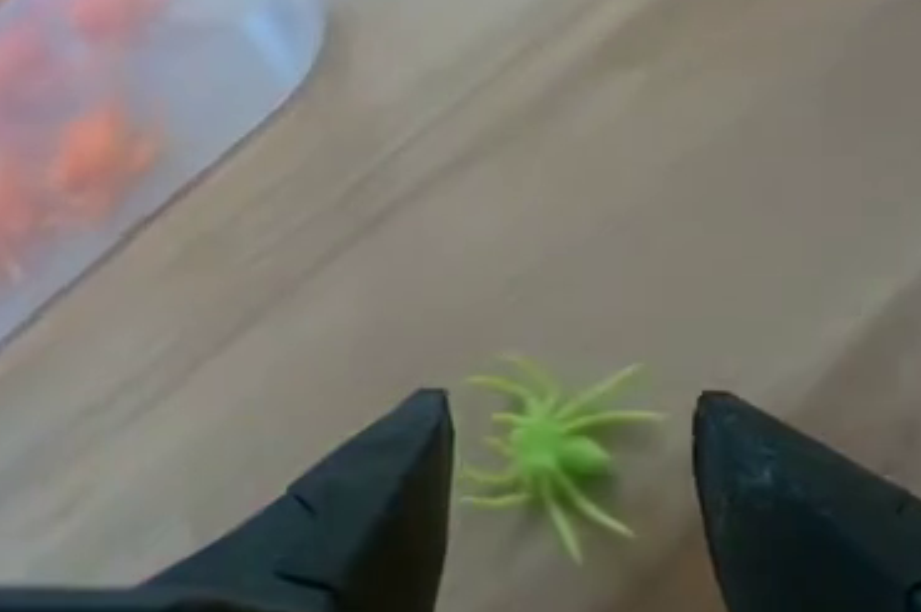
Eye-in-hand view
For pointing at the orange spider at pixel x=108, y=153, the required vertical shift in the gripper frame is up.
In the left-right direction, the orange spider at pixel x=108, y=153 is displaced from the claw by 9.3 cm to the left.
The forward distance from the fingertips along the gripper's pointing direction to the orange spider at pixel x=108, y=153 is 6.8 cm.
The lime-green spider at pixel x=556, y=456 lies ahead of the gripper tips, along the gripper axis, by 2.0 cm.
